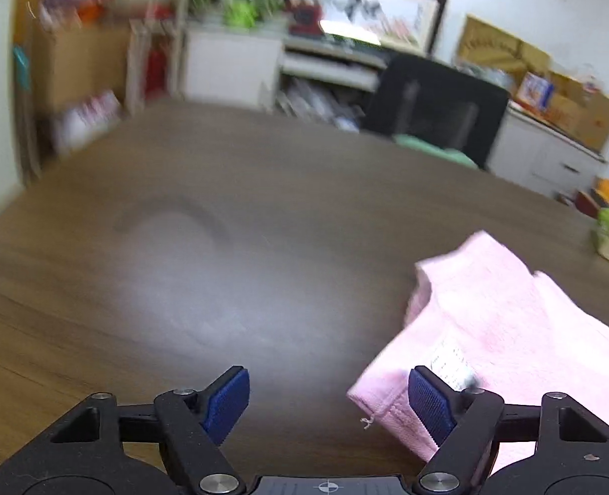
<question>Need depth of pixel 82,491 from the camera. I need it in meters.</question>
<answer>The camera is 0.05 meters from pixel 82,491.</answer>
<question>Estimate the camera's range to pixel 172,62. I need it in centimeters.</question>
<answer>I'd estimate 125 centimeters.</answer>
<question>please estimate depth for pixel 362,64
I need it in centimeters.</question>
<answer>The depth is 149 centimeters.</answer>
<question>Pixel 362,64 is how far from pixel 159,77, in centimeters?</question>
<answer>About 91 centimeters apart.</answer>
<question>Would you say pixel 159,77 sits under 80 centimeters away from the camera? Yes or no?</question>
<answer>no</answer>
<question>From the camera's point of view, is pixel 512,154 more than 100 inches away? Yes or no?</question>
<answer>no</answer>
